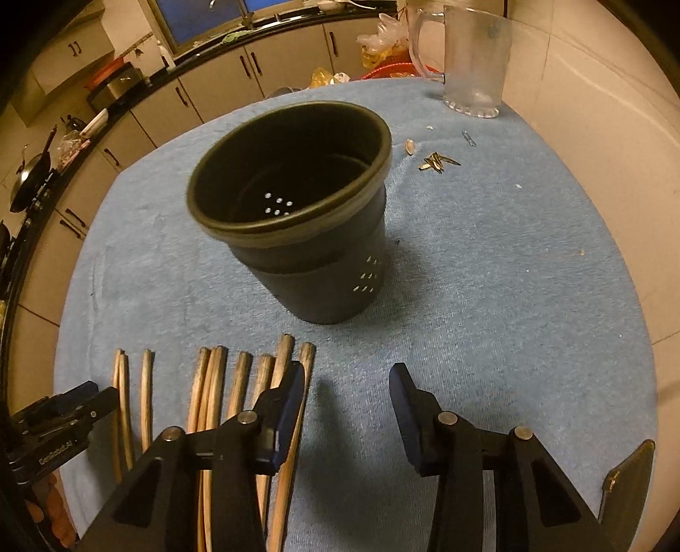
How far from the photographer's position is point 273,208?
123 mm

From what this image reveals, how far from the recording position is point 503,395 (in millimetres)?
125

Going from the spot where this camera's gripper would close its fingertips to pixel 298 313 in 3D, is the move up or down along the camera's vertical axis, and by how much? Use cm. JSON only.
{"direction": "up", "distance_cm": 2.9}

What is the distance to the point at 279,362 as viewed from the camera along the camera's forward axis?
148mm

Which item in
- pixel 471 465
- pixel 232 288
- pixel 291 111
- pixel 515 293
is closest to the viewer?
pixel 471 465

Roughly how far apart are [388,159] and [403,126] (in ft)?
0.696

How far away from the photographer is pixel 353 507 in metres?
0.113

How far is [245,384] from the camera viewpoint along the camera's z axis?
14.8 centimetres

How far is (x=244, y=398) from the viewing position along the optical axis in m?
0.146

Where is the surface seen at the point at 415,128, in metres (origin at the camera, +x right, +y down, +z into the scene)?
(0.075, -0.182, 0.226)

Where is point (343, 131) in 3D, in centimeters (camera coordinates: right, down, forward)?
(0.0, -7.6, 10.1)

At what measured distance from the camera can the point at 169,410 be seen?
146 mm

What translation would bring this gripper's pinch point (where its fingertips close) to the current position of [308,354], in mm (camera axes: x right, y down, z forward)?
(-22, -5, 19)

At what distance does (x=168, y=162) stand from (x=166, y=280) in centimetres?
23.3

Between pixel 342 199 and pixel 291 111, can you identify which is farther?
pixel 291 111

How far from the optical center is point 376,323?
0.504ft

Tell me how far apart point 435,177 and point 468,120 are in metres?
0.132

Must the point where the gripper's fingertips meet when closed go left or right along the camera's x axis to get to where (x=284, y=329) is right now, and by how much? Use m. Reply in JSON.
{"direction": "left", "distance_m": 0.038}

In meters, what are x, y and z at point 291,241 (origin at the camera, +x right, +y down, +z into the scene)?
(-0.016, -0.017, 0.076)

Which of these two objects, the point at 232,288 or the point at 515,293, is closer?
the point at 515,293

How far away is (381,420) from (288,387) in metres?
0.064

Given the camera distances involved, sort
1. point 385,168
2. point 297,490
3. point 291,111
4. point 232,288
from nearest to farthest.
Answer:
1. point 385,168
2. point 291,111
3. point 297,490
4. point 232,288

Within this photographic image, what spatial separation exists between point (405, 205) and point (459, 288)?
7.5cm

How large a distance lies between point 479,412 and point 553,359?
0.210ft

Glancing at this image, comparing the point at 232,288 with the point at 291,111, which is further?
the point at 232,288

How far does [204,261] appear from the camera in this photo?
0.191m

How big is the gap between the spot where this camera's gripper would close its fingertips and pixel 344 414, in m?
0.028
